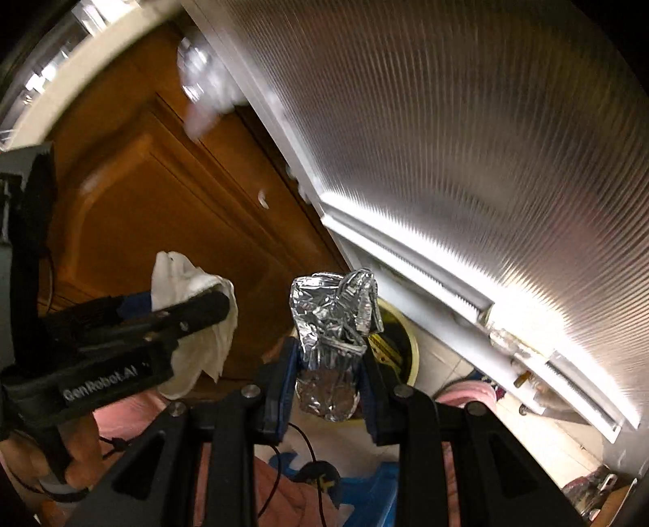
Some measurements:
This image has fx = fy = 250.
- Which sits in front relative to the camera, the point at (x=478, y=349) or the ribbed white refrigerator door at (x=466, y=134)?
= ribbed white refrigerator door at (x=466, y=134)
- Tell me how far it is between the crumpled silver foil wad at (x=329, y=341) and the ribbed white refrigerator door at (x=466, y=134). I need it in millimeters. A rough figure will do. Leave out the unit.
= 128
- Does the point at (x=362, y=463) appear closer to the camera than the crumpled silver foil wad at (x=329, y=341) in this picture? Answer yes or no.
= no
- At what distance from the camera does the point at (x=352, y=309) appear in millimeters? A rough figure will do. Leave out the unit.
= 112
